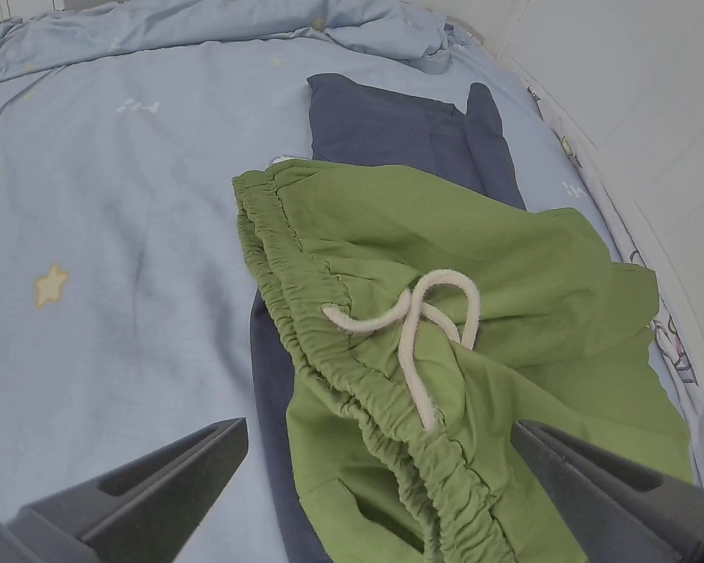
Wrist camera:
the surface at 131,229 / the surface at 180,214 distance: 0.04 m
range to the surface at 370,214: 0.18 m
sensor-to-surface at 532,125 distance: 0.47 m
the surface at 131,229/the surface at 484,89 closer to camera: The surface at 131,229
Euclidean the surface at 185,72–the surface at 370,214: 0.39 m
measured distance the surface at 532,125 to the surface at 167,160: 0.60 m
